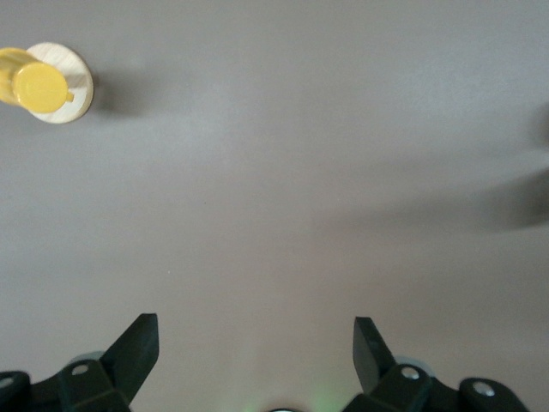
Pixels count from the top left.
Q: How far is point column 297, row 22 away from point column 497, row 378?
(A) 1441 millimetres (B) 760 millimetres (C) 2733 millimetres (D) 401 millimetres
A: (B) 760 millimetres
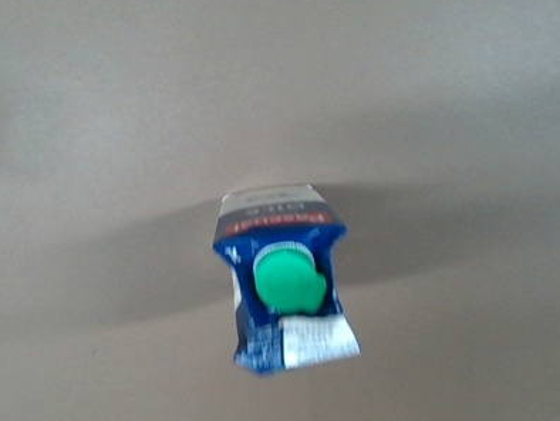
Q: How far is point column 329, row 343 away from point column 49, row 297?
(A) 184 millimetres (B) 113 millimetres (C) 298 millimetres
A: (C) 298 millimetres
